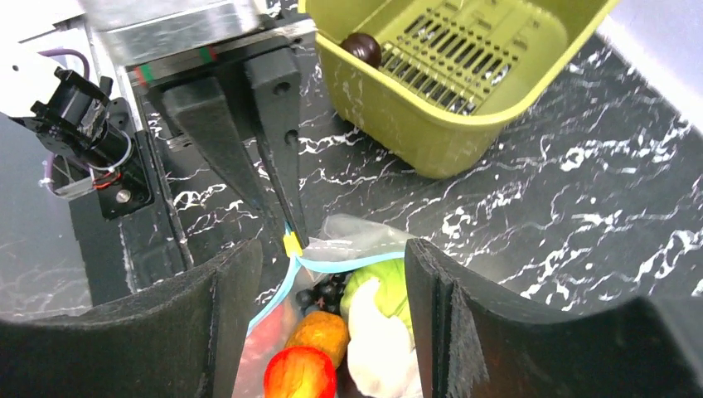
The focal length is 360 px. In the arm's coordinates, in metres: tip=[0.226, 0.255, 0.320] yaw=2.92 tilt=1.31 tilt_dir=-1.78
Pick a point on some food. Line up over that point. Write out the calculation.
Food: at (301, 375)
Spot straight below the gripper: (350, 324)
Offset right in the picture ≈ -0.033 m
Offset up in the picture ≈ -0.052 m
Picture right, in the arm's axes = (cos(yaw), sin(yaw)) = (cos(2.92), sin(2.92)) = (-0.976, 0.220)
Picture up, in the arm's axes = (-sin(yaw), cos(yaw)) = (-0.220, -0.976)
Move = offset right × picture right + offset up × picture up = -0.033 × (-0.976, 0.220) + (-0.052) × (-0.220, -0.976) = (0.044, 0.043) m
New position = tip + move = (0.226, 0.255) + (0.044, 0.043) = (0.270, 0.298) m
Distance to move = √(0.044² + 0.043²) = 0.062 m
Lined up already (within 0.02 m)? 0.062 ≥ 0.02, so no
